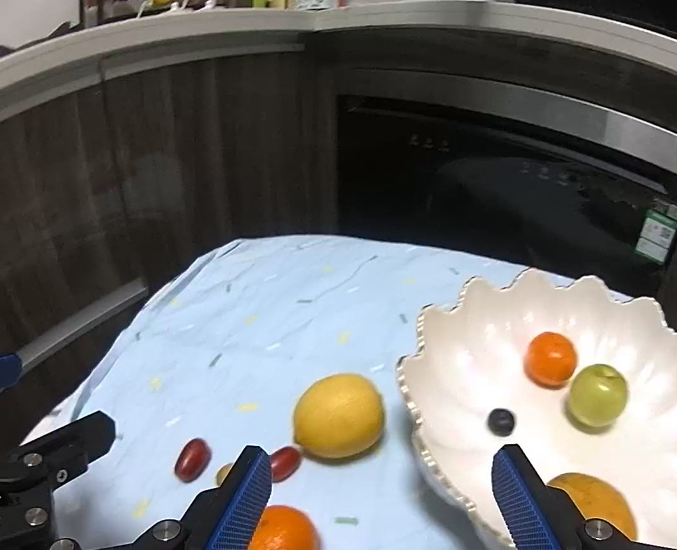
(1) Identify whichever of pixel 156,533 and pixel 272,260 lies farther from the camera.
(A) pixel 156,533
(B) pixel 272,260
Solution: B
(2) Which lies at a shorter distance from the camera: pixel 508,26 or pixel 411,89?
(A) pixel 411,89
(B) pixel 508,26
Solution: B
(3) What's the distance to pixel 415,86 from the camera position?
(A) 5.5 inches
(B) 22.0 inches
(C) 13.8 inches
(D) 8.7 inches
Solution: B
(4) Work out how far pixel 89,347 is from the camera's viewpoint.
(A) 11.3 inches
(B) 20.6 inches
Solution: B
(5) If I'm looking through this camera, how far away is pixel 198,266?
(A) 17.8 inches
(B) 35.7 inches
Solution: A
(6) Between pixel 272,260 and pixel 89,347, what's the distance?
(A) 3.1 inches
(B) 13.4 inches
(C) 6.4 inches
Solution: B
